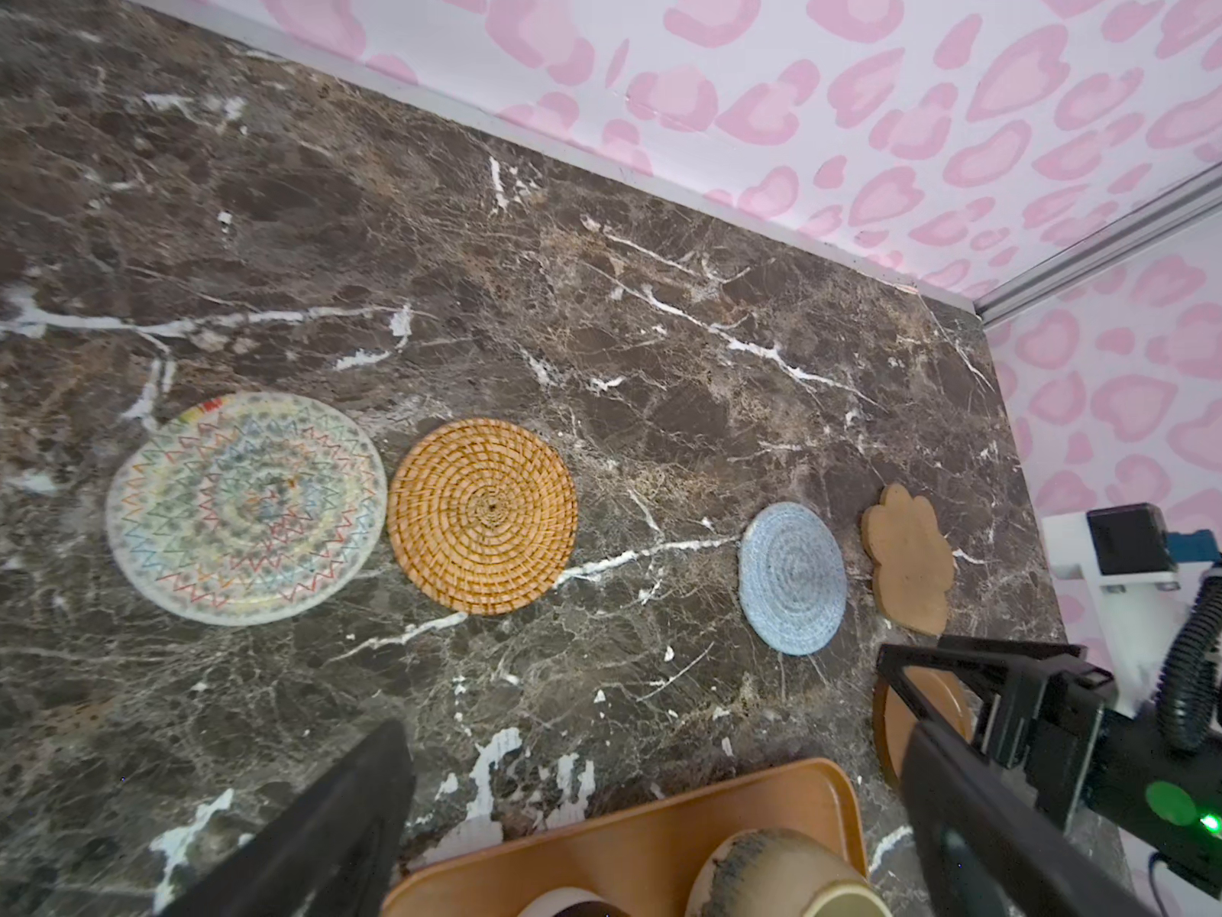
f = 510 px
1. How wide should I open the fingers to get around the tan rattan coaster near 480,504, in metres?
0.104
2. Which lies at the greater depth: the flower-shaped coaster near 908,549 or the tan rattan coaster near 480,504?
flower-shaped coaster
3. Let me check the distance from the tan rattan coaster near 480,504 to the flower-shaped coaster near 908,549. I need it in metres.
0.373
